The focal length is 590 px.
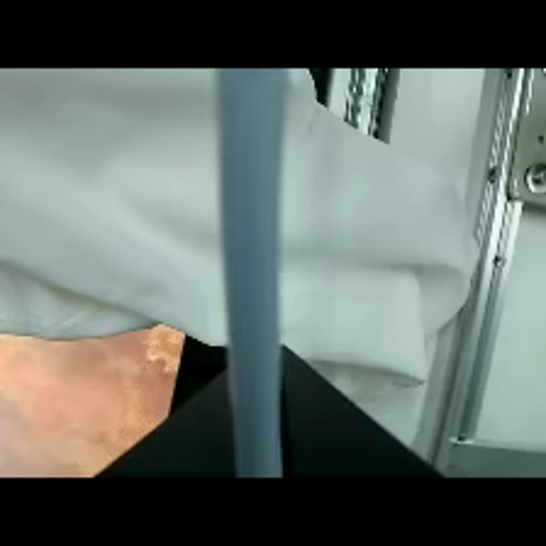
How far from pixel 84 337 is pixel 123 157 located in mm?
100

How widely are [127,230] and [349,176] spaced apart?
137 mm

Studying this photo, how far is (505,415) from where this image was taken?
40.3cm

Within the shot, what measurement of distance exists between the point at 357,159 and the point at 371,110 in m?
0.033

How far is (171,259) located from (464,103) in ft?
0.705

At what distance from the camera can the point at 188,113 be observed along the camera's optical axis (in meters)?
0.313

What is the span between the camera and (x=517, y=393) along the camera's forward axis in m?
0.405

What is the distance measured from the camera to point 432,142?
0.373 meters

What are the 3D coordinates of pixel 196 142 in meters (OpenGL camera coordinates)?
(-0.032, 0.075, -0.317)

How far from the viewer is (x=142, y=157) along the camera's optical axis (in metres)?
0.309

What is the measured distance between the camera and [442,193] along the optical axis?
367 mm

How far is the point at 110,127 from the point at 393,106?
17.5cm

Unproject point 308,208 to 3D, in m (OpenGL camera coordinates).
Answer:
(0.031, 0.043, -0.345)

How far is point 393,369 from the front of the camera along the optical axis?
1.130ft

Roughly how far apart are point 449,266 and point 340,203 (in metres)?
0.075

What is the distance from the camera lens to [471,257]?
0.357 m

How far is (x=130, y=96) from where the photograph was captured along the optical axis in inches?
11.74

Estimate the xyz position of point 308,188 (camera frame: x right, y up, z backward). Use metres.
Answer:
(0.031, 0.055, -0.344)
